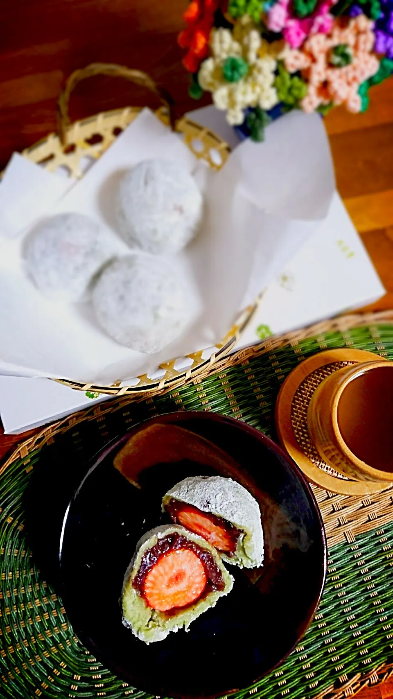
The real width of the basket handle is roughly 5.3 centimeters.
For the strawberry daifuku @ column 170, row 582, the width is 4.7 centimeters.
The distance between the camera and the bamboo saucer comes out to 37.9 centimeters.
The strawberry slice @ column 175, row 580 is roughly 2.8 centimeters across.
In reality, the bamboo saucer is 7.6 centimeters wide.
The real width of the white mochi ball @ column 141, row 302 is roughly 5.6 centimeters.
